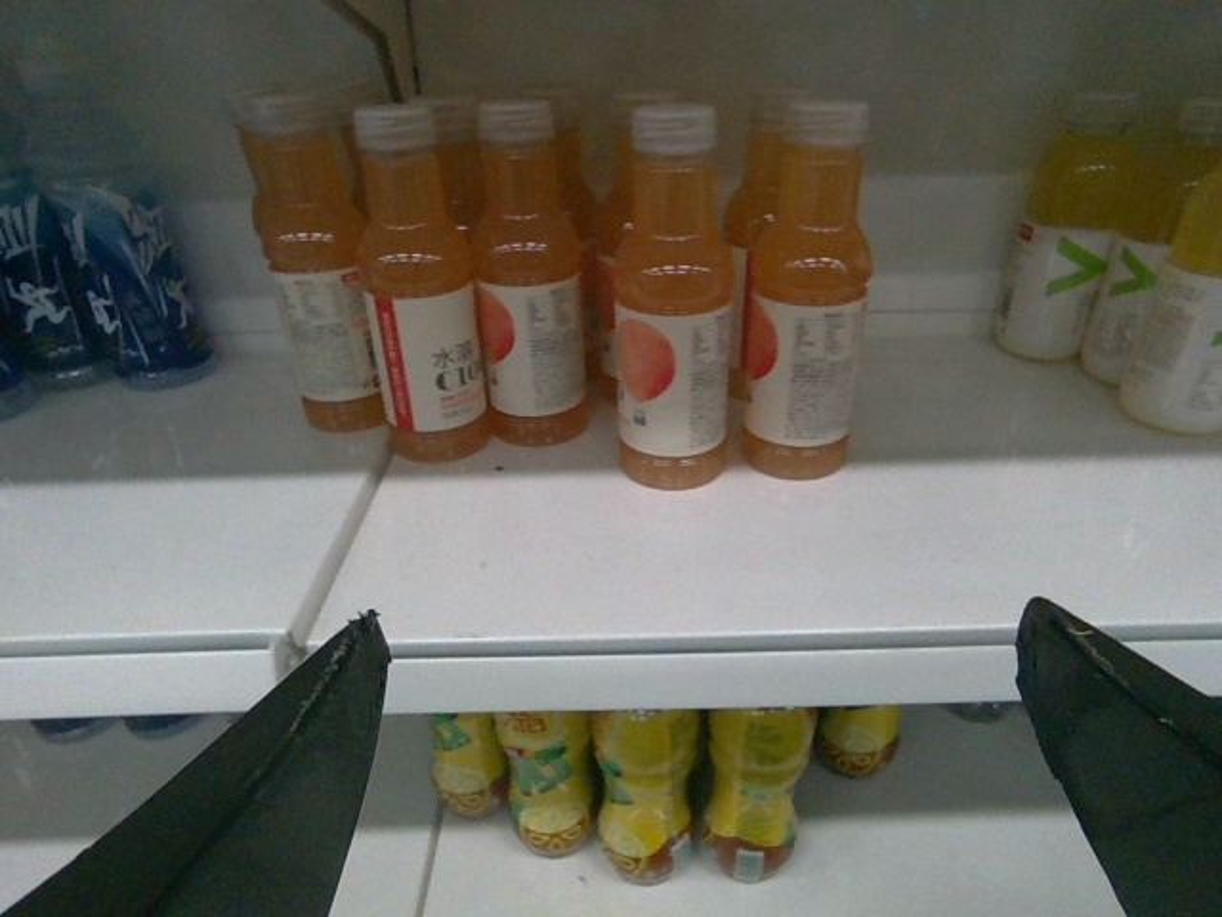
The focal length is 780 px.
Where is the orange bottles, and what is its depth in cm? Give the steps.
Position in the image: (671, 306)
Edges: (672, 104), (672, 490)
Apparent size = 490 - 104 = 386 px
Physical size: about 19.6 cm
Depth = focal length * physical size / apparent size = 780 * 19.6 / 386 = 39.6 cm
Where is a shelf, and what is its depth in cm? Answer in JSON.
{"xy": [762, 553], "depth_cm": 38.7}
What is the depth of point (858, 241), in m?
0.392
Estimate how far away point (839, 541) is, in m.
0.395
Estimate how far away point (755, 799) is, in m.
0.489
